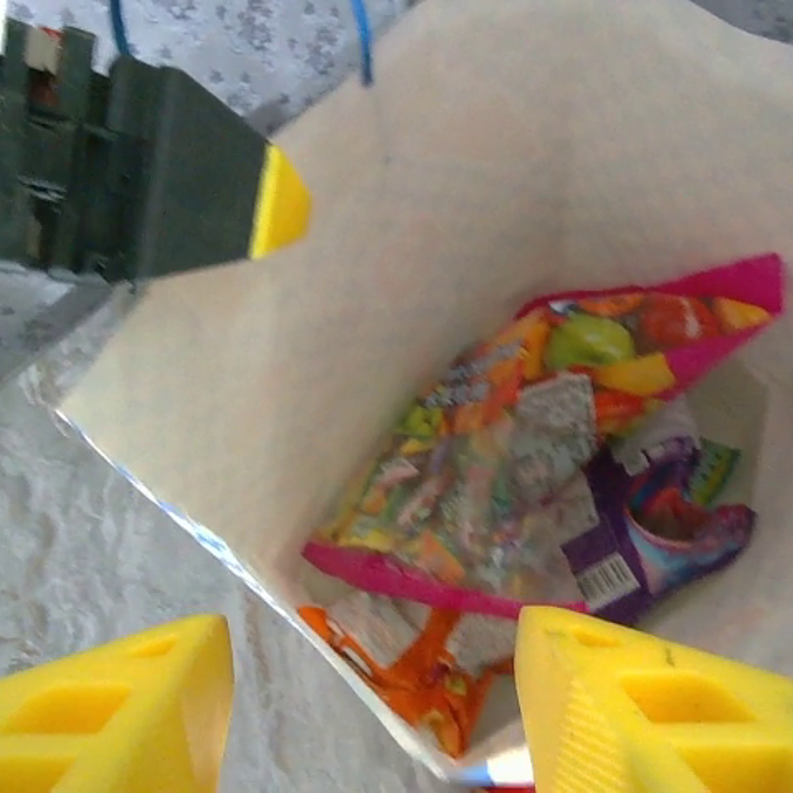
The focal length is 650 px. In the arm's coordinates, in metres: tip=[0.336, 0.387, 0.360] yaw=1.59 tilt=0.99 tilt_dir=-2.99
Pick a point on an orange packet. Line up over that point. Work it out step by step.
Orange packet: pixel (415, 661)
Spot straight below the gripper: (483, 735)
Error right in the picture: about -0.033 m
Error up in the picture: about 0.038 m
Picture right, in the arm's axes = (cos(yaw), sin(yaw)) = (cos(1.59), sin(1.59)) = (-0.019, 1.000)
Picture up, in the arm's axes = (-sin(yaw), cos(yaw)) = (-1.000, -0.019)
Move = error right * picture right + error up * picture up = -0.033 * (-0.019, 1.000) + 0.038 * (-1.000, -0.019) = (-0.037, -0.034) m
New position = tip + move = (0.336, 0.387) + (-0.037, -0.034) = (0.299, 0.353) m
Distance to move = sqrt((-0.037)^2 + (-0.034)^2) = 0.050 m
Already lined up (within 0.02 m)? 0.050 >= 0.02, so no
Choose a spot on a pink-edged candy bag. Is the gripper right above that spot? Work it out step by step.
Pink-edged candy bag: pixel (547, 446)
Spot straight below the gripper: (483, 735)
Error right in the picture: about 0.050 m
Error up in the picture: about 0.136 m
Picture right, in the arm's axes = (cos(yaw), sin(yaw)) = (cos(1.59), sin(1.59)) = (-0.019, 1.000)
Picture up, in the arm's axes = (-sin(yaw), cos(yaw)) = (-1.000, -0.019)
Move = error right * picture right + error up * picture up = 0.050 * (-0.019, 1.000) + 0.136 * (-1.000, -0.019) = (-0.137, 0.047) m
New position = tip + move = (0.336, 0.387) + (-0.137, 0.047) = (0.199, 0.434) m
Distance to move = sqrt((-0.137)^2 + 0.047^2) = 0.145 m
Lined up (within 0.02 m)? 0.145 >= 0.02, so no
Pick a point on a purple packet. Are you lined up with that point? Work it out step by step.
Purple packet: pixel (671, 529)
Spot straight below the gripper: (483, 735)
Error right in the picture: about 0.104 m
Error up in the picture: about 0.087 m
Picture right, in the arm's axes = (cos(yaw), sin(yaw)) = (cos(1.59), sin(1.59)) = (-0.019, 1.000)
Picture up, in the arm's axes = (-sin(yaw), cos(yaw)) = (-1.000, -0.019)
Move = error right * picture right + error up * picture up = 0.104 * (-0.019, 1.000) + 0.087 * (-1.000, -0.019) = (-0.089, 0.102) m
New position = tip + move = (0.336, 0.387) + (-0.089, 0.102) = (0.247, 0.489) m
Distance to move = sqrt((-0.089)^2 + 0.102^2) = 0.135 m
Lined up (within 0.02 m)? 0.135 >= 0.02, so no
